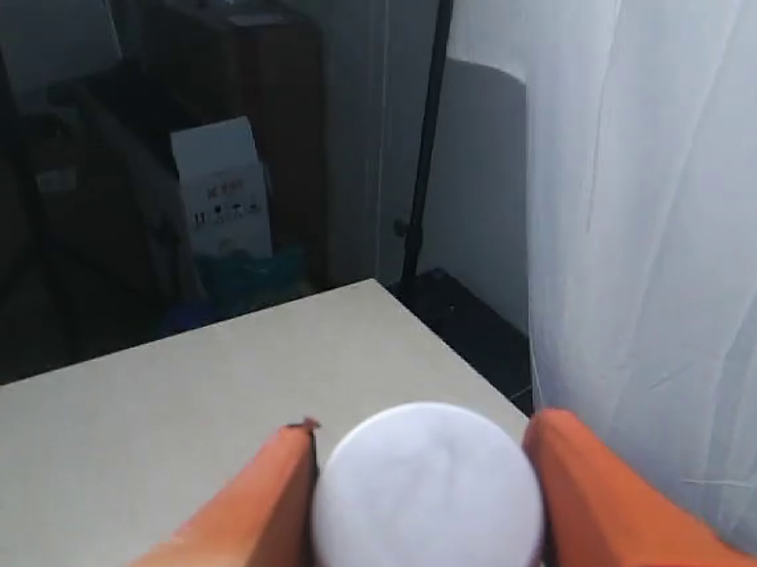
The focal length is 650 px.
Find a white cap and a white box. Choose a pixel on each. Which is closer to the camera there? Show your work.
White cap: pixel (428, 518), depth ≈ 10.2 cm
White box: pixel (218, 185), depth ≈ 155.4 cm
Depths: 10.2 < 155.4
Closer: white cap
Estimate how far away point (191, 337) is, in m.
0.856
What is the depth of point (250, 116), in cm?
168.9
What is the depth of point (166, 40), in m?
1.812
